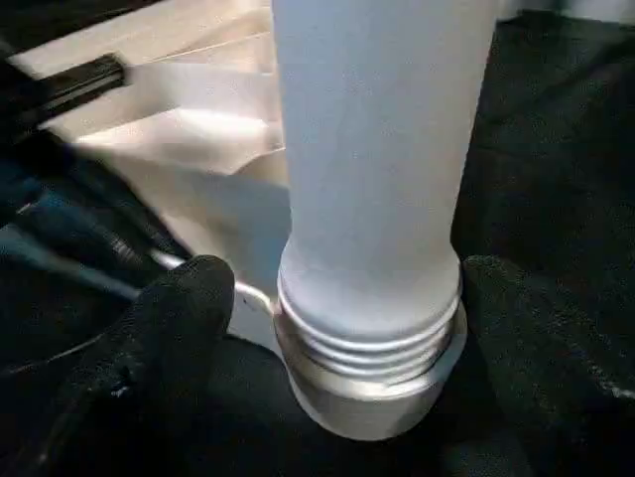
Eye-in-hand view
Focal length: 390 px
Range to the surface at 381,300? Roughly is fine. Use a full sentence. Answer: The estimated depth of the surface at 381,300 from the camera is 8 cm.
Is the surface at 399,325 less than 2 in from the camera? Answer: No
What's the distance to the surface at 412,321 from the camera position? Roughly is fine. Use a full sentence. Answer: In this image, the depth of the surface at 412,321 is roughly 8 cm.
